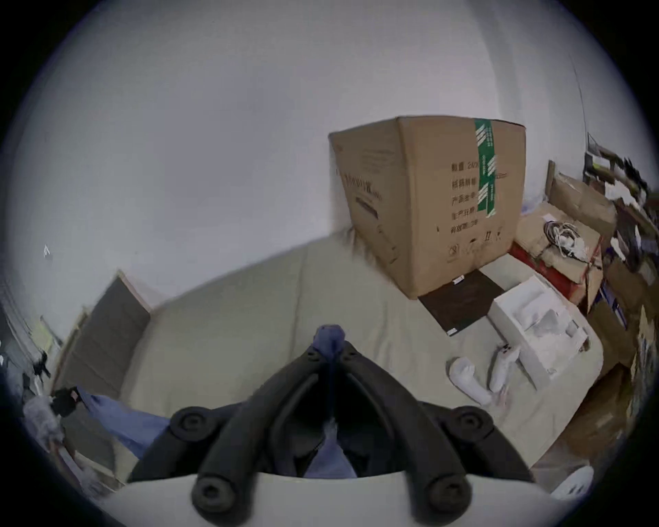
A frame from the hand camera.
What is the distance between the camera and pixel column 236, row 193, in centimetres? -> 82.5 cm
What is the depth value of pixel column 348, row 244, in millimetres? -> 921 mm
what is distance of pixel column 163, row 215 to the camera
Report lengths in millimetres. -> 756 mm
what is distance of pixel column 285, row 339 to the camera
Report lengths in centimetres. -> 57.6 cm
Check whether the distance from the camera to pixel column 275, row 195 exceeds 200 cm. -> No
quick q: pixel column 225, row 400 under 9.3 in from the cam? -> No
